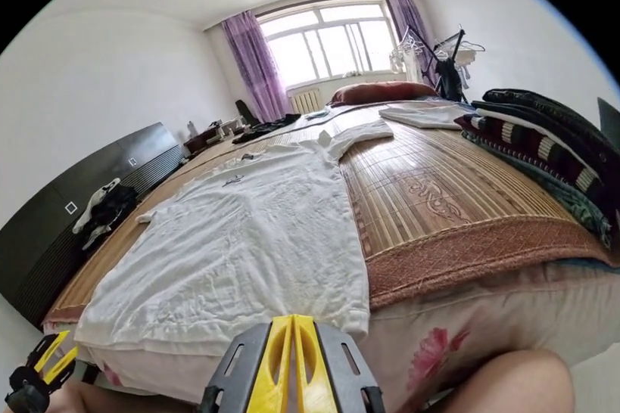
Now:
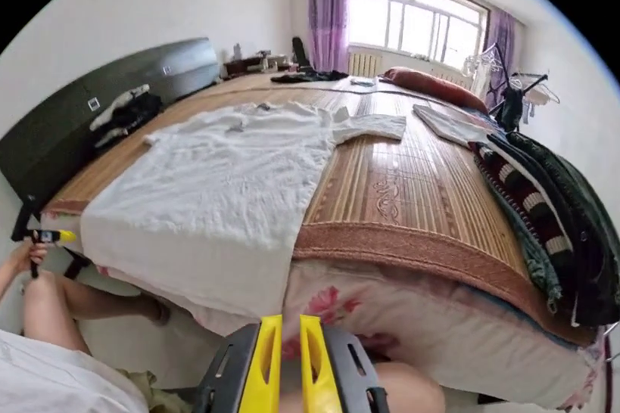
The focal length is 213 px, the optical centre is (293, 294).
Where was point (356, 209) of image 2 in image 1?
[411, 222]
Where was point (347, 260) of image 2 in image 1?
[446, 286]
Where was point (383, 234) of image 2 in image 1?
[465, 239]
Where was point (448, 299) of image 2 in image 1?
[547, 283]
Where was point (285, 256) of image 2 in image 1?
[360, 311]
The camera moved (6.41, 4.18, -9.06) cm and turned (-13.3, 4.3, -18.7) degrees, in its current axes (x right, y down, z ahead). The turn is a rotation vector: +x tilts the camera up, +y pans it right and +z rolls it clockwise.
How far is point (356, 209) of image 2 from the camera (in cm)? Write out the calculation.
Same point in image 1: (411, 222)
Lens distortion: too large to triangulate
Depth by eye ≈ 32.5 cm
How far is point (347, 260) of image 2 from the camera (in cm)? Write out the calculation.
Same point in image 1: (446, 286)
Lens distortion: too large to triangulate
Depth by eye ≈ 27.8 cm
